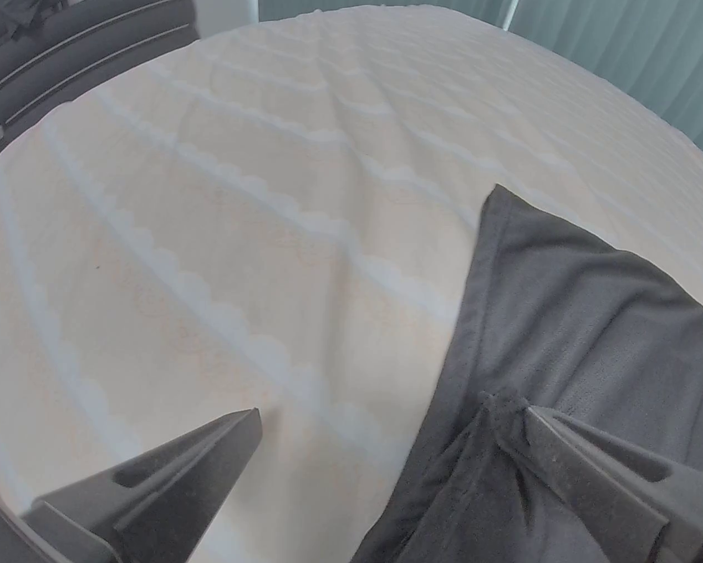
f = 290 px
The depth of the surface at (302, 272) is 16.0 cm.
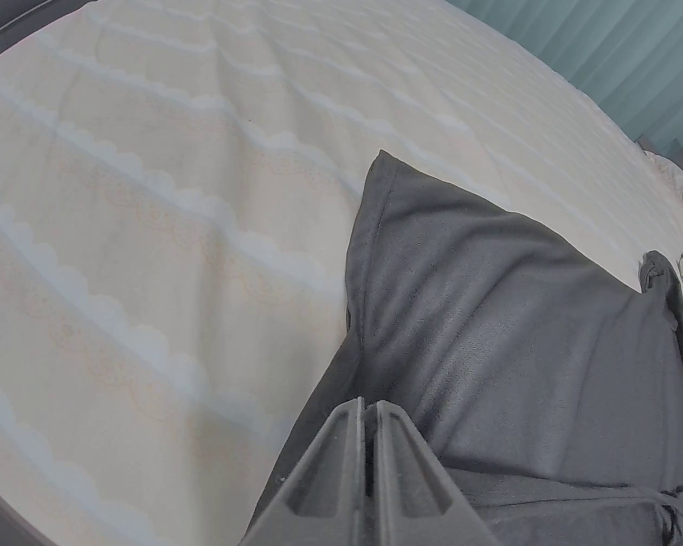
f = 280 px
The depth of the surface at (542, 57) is 93.9 cm.
